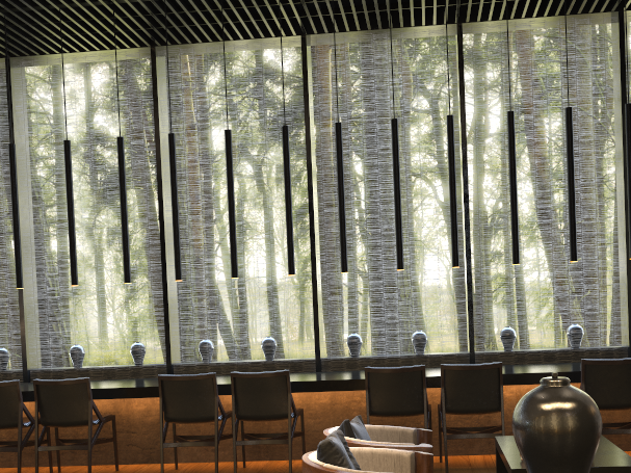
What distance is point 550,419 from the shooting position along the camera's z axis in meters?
3.07

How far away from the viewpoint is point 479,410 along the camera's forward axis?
6847 mm

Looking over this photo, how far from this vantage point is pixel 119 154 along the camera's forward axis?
26.6ft

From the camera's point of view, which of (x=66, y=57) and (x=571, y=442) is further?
(x=66, y=57)

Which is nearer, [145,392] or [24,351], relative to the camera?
[145,392]

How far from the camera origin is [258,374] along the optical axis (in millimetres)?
6954

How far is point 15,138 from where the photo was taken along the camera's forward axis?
950 centimetres

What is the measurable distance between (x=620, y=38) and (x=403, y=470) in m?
5.85

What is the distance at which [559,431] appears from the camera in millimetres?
3050

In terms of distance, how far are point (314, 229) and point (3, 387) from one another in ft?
10.8

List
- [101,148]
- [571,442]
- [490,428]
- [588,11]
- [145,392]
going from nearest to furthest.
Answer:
1. [571,442]
2. [490,428]
3. [145,392]
4. [588,11]
5. [101,148]

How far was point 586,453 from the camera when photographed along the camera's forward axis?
3.08 meters

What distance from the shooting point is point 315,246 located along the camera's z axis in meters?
9.03

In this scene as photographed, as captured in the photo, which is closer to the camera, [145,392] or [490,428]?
[490,428]

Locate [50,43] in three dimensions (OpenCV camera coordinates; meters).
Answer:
(-2.56, -1.85, 9.23)

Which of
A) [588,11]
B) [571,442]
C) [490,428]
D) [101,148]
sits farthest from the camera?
[101,148]

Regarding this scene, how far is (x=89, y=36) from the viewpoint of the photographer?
9.15 metres

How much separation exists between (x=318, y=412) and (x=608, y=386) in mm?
2402

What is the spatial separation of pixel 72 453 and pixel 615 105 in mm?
6036

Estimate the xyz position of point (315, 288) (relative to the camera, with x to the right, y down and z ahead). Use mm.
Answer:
(0, 512, 9001)

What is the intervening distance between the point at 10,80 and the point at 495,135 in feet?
15.9

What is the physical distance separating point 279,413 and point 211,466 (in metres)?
0.99

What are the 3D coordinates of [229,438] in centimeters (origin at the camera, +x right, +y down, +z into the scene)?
(-71, 164, 740)
